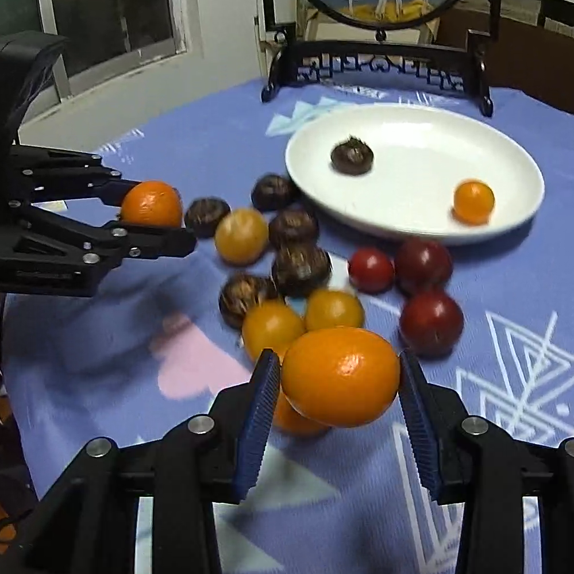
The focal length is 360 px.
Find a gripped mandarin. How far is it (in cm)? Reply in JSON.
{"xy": [340, 376], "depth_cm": 10.5}
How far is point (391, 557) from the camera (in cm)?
12.4
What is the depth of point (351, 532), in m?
0.135
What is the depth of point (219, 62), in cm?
127.4
